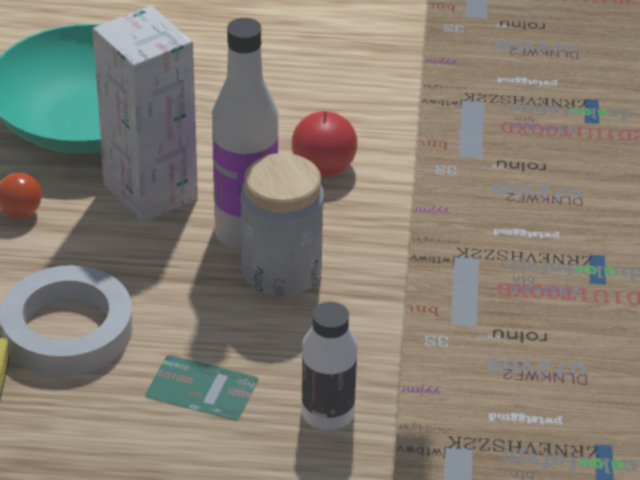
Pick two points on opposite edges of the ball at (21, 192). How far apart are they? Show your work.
Physical size ≈ 4.1 cm
Endpoints: (21, 173), (21, 217)
Size in the image = 217 - 173 = 44 px
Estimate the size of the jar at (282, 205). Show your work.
Physical size ≈ 12.9 cm
Endpoints: (282, 153), (282, 295)
Size in the image = 295 - 153 = 142 px
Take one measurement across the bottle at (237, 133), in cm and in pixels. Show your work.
Physical size ≈ 5.9 cm
Endpoints: (212, 133), (278, 133)
Size in the image = 278 - 212 = 66 px
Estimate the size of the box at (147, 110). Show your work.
Physical size ≈ 20.0 cm
Endpoints: (140, 9), (155, 216)
Size in the image = sqrt((155 - 140)^2 + (216 - 9)^2) = 208 px
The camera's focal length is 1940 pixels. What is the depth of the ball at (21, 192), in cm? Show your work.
Distance from the camera = focal length * physical size / size in the image = 1940 * 4.1 / 44 = 180.8 cm
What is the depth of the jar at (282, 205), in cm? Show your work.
Distance from the camera = focal length * physical size / size in the image = 1940 * 12.9 / 142 = 176.2 cm
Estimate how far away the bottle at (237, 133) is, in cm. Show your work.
Distance from the camera = focal length * physical size / size in the image = 1940 * 5.9 / 66 = 173.4 cm
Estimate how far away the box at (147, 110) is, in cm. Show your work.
Distance from the camera = focal length * physical size / size in the image = 1940 * 20.0 / 208 = 186.5 cm
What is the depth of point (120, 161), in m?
1.812
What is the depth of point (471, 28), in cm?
334.9
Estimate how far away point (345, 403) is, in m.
1.619
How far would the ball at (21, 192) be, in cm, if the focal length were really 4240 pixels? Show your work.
Distance from the camera = focal length * physical size / size in the image = 4240 * 4.1 / 44 = 395.1 cm
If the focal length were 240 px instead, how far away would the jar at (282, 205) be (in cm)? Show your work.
Distance from the camera = focal length * physical size / size in the image = 240 * 12.9 / 142 = 21.8 cm
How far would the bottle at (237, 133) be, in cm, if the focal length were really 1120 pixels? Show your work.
Distance from the camera = focal length * physical size / size in the image = 1120 * 5.9 / 66 = 100.1 cm
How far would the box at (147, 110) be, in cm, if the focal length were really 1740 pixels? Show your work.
Distance from the camera = focal length * physical size / size in the image = 1740 * 20.0 / 208 = 167.3 cm
